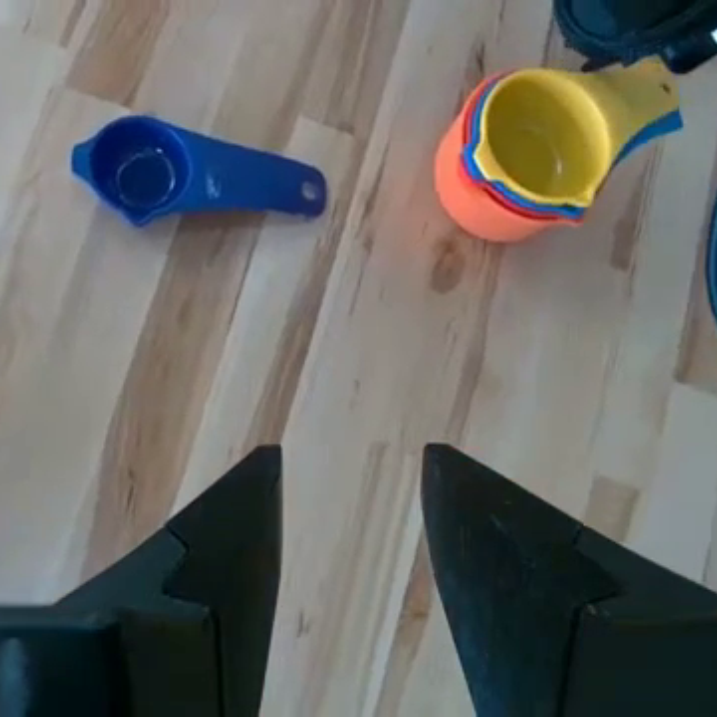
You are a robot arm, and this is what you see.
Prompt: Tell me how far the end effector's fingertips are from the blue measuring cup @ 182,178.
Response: It's 26.8 cm.

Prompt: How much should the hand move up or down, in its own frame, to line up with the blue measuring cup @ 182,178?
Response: Move 3.2 cm up.

